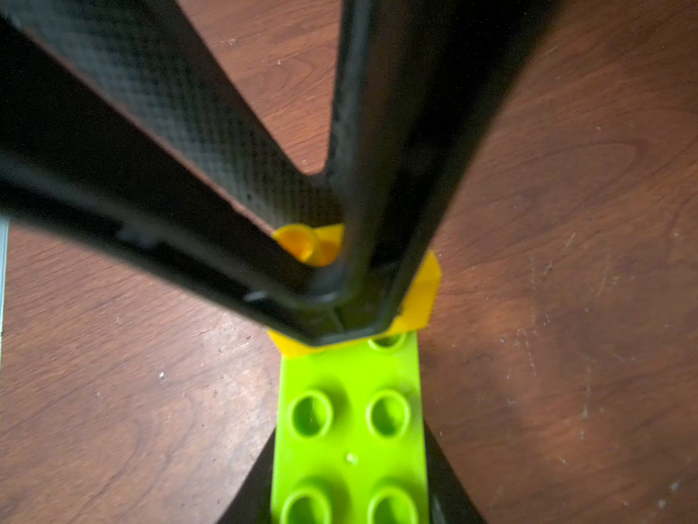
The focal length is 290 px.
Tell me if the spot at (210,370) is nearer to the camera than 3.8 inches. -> No
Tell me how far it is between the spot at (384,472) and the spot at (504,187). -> Approx. 5.0 inches
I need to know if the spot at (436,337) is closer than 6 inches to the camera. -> Yes
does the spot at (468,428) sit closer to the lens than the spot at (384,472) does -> No
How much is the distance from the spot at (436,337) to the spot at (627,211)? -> Approx. 3.9 inches
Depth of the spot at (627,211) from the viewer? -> Approx. 5.0 inches
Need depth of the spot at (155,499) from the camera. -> Approx. 4.9 inches
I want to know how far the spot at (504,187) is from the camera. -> Approx. 5.5 inches
